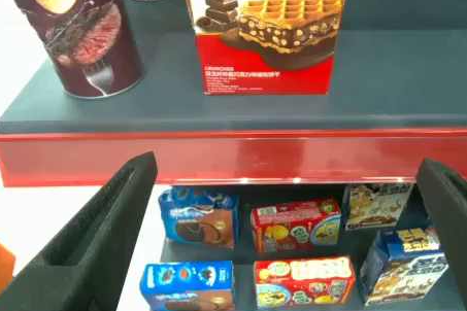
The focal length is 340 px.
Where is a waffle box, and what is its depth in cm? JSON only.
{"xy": [265, 36], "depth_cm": 22.8}
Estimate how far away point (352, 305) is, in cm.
53.5
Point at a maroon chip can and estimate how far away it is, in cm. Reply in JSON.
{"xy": [79, 24], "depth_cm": 22.4}
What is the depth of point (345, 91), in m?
0.259
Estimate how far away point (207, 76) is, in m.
0.251
